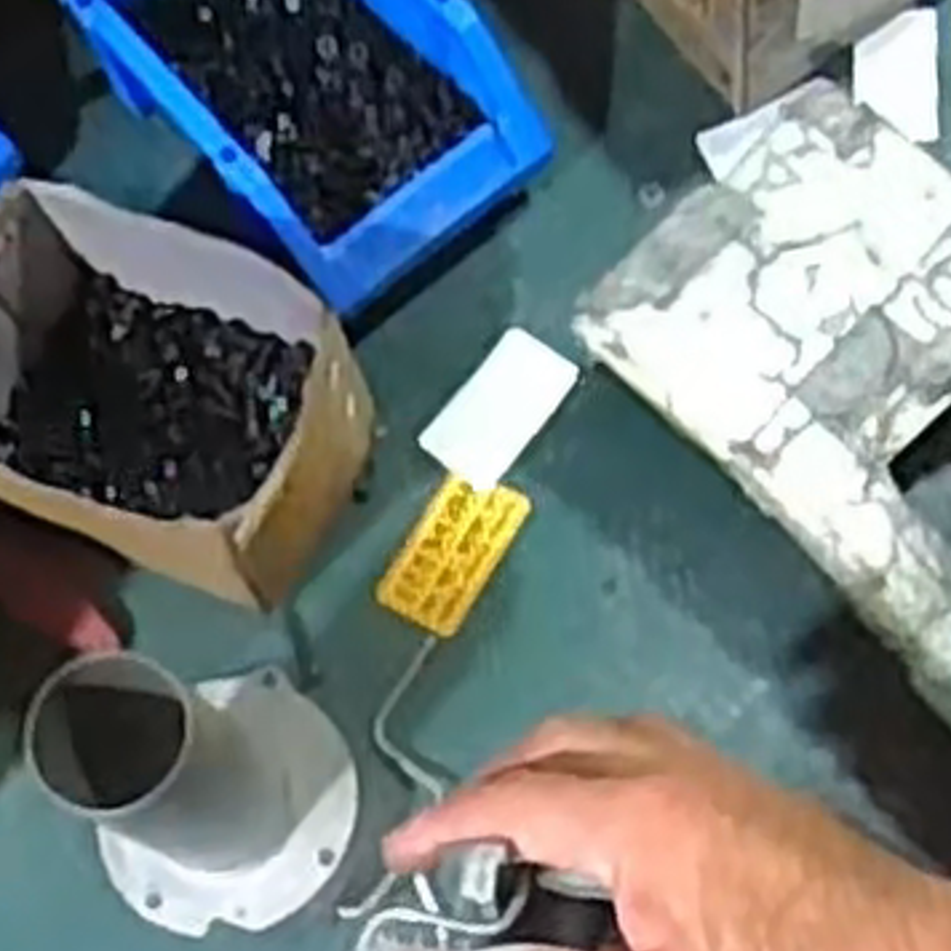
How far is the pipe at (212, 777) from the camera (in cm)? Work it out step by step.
Edge pixels: (25, 765), (355, 765)
Actual span ≈ 11.3 cm
Span in the image = 355 - 25 = 330 px
Focal length ≈ 1850 px
Depth = focal length · actual span / span in the image = 1850 · 11.3 / 330 = 63.3 cm
